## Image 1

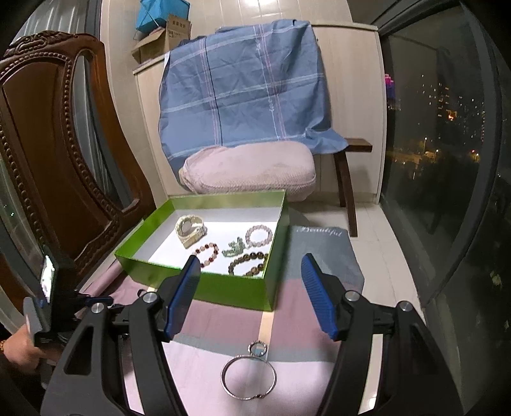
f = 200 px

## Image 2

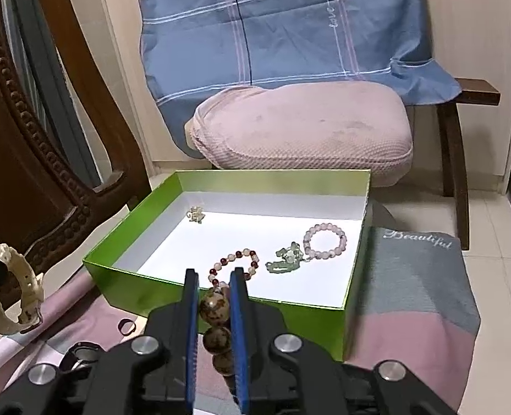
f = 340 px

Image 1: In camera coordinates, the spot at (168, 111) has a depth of 96.2 cm.
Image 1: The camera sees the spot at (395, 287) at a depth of 60.2 cm.
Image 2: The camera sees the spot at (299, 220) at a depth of 43.4 cm.
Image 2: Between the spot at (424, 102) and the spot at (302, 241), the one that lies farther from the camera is the spot at (424, 102).
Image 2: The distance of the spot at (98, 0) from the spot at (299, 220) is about 131.2 cm.
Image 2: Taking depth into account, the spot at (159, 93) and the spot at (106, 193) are 69.7 cm apart.
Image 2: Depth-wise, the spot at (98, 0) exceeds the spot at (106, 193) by 69.3 cm.
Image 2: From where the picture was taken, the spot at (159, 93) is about 101.1 cm away.
